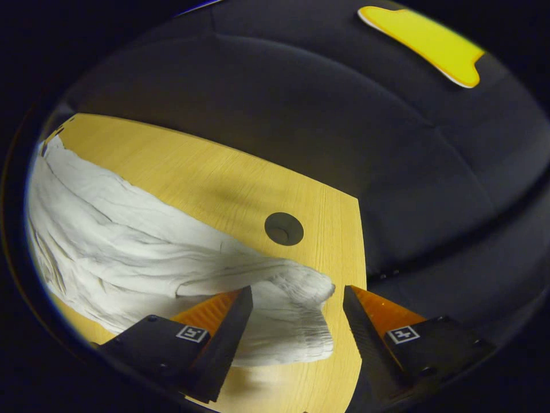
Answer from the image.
distance from the gathered waist at pixel [298, 303] to pixel [318, 304] is roughly 1.1 inches
Of pixel [218, 127] and pixel [200, 267], the one nearer the lens is pixel [200, 267].
Pixel [289, 189] lies at roughly 12.6 inches from the camera.
Of the gathered waist at pixel [298, 303] and pixel [166, 285], the more distant from the viewpoint is the gathered waist at pixel [298, 303].
